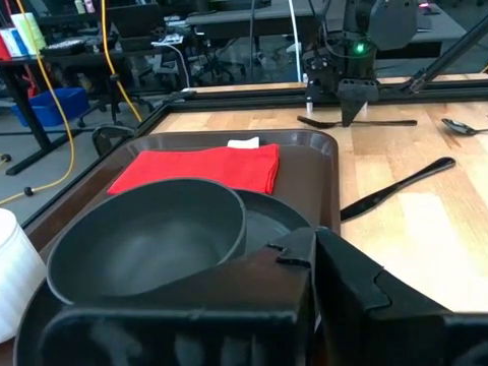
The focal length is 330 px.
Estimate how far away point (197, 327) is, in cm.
3.3
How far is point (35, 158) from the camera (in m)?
2.520
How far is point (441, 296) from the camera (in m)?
0.282
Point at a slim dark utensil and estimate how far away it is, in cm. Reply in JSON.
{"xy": [368, 202], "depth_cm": 39.6}
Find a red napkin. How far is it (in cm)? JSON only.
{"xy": [242, 168], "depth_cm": 46.5}
